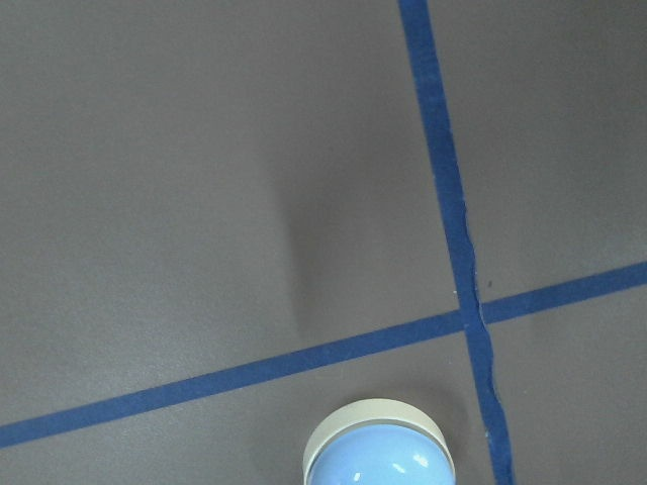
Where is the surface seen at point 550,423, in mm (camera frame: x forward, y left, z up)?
(209, -101, -80)

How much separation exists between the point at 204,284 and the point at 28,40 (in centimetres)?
10.6

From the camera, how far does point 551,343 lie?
20.0 centimetres

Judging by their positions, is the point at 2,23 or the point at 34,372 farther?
the point at 34,372

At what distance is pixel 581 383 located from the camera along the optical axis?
20.5 cm

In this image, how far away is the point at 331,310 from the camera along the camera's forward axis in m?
0.193

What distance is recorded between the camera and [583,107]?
0.578ft

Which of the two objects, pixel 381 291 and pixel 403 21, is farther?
pixel 381 291

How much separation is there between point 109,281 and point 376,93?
0.126 m

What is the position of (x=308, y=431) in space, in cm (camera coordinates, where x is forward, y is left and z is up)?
(20.5, 0.7, -8.1)

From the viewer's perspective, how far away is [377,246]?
0.187m

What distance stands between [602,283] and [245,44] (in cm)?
16.9

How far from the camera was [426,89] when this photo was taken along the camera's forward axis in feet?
0.565

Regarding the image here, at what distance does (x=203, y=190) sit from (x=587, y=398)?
18.7cm

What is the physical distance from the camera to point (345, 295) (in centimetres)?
19.1

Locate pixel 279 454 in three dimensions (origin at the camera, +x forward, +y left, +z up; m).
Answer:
(0.207, 0.020, -0.092)

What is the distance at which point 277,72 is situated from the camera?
0.169m

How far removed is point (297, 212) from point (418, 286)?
0.057 m

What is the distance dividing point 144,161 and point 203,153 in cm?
2.2

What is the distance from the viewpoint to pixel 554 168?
0.182m
